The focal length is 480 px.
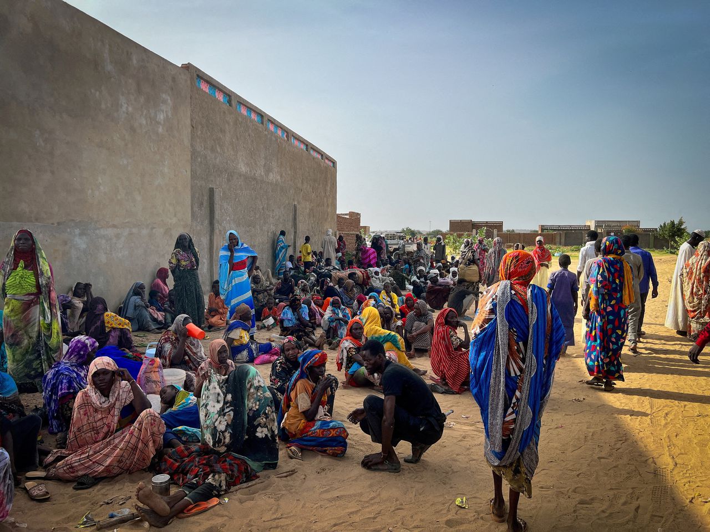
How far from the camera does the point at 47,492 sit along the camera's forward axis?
3.50 metres

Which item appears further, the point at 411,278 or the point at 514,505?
the point at 411,278

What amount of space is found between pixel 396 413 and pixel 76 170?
280 inches

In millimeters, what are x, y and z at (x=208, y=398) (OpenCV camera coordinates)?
(-1194, 1081, 3924)

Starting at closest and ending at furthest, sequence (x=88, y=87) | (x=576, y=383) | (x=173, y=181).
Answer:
(x=576, y=383) < (x=88, y=87) < (x=173, y=181)

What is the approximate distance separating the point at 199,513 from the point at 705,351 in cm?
842

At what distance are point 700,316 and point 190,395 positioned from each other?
761cm

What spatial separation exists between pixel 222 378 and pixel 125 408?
88 cm

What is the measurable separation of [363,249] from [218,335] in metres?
8.36

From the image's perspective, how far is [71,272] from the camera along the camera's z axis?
8.12 m

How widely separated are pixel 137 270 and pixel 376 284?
6.24 metres

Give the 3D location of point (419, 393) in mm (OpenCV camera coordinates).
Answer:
(540, 1068, 4027)

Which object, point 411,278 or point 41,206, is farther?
point 411,278

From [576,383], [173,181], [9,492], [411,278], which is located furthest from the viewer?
[411,278]

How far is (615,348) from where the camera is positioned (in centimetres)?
608

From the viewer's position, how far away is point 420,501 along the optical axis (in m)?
3.54

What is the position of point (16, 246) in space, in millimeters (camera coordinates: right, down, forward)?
(-3880, -219, 5523)

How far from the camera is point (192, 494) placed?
3.38 meters

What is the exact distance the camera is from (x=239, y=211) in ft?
44.6

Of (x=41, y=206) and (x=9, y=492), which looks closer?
(x=9, y=492)

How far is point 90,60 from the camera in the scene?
27.5 ft

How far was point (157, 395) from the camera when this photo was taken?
4.84 metres

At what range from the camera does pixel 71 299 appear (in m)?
7.70
